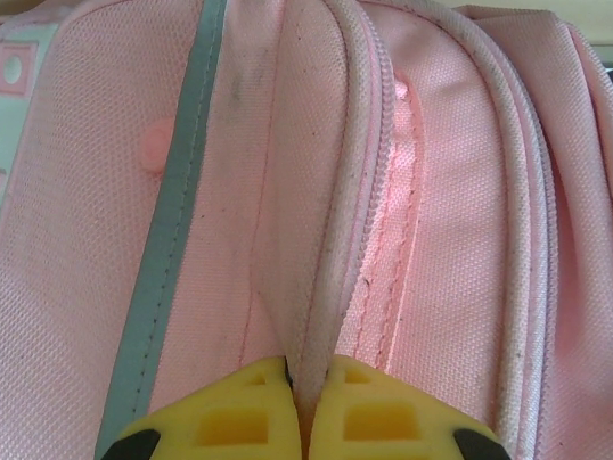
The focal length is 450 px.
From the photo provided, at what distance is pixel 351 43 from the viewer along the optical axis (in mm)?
89

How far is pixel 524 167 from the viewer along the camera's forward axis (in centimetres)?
11.4

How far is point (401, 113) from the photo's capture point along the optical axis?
0.377ft

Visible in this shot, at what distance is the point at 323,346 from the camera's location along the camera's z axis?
0.082 meters

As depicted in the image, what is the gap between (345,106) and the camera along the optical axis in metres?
0.087

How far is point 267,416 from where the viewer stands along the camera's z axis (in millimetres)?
70

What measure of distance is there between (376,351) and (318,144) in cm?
5.2

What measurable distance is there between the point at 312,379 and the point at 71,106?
10.0cm

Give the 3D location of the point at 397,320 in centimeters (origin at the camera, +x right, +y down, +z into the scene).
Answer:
(2.2, 2.2, 10.9)

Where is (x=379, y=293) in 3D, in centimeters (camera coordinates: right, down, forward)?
(1.8, 1.5, 11.0)

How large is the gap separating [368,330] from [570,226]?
0.059m

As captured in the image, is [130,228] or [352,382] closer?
[352,382]

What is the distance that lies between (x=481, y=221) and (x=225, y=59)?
2.97 inches

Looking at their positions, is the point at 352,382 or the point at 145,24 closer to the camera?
the point at 352,382

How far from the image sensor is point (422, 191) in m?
0.116

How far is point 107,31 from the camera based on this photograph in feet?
0.401

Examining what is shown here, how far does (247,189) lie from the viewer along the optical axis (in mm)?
108

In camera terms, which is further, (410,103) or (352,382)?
(410,103)

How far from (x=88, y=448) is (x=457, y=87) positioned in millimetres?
134

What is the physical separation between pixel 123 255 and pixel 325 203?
6.0 centimetres

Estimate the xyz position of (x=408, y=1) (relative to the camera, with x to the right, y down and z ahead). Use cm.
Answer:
(2.9, -6.4, 12.4)
